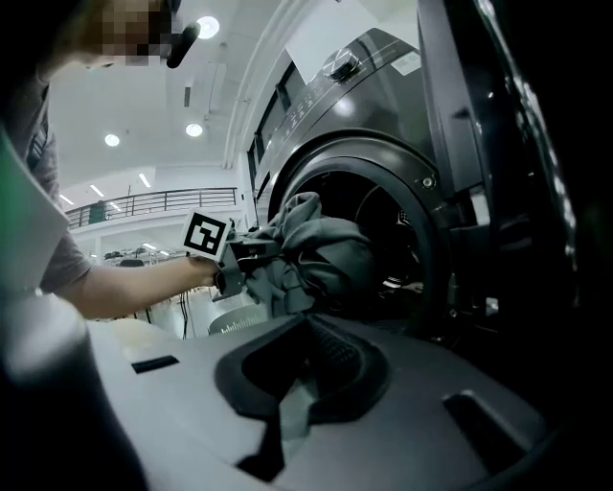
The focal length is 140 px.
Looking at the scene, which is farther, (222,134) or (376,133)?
(222,134)

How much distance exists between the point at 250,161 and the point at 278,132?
16.607 ft

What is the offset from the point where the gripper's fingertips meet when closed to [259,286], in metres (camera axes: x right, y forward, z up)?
(-0.082, 0.153, -0.027)

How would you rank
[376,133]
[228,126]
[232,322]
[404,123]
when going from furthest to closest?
1. [228,126]
2. [232,322]
3. [376,133]
4. [404,123]

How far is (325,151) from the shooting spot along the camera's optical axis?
0.736 feet

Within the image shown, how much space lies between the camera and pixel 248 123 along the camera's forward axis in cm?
322.4

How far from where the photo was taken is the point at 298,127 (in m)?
0.241

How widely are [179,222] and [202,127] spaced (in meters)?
3.124

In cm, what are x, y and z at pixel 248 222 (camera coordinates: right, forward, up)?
(-166.4, 399.3, 59.5)

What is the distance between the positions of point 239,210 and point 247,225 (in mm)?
1165

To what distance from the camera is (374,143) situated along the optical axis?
154mm

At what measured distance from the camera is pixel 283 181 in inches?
13.29

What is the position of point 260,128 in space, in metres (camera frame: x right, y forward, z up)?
(-1.370, 3.534, 3.391)

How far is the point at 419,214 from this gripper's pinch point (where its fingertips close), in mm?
157

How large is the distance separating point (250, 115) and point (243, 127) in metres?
0.550

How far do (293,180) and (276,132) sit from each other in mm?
154

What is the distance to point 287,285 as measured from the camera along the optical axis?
0.250 metres

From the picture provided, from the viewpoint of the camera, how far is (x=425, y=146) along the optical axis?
104 millimetres

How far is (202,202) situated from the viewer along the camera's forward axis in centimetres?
432.0

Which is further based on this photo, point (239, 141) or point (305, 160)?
point (239, 141)

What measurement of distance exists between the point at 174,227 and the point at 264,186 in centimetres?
549.7

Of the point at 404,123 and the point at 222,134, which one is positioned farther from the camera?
the point at 222,134

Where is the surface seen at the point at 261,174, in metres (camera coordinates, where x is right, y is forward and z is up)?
(-0.142, 0.427, 0.222)

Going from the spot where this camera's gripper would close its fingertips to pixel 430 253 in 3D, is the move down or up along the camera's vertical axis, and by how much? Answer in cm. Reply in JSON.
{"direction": "up", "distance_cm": 4.2}

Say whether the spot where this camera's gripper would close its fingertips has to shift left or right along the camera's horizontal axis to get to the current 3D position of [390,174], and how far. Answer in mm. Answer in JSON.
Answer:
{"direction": "right", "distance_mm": 106}

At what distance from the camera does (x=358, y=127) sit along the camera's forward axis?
0.153 m

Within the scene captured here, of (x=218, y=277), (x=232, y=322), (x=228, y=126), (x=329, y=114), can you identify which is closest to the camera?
(x=329, y=114)
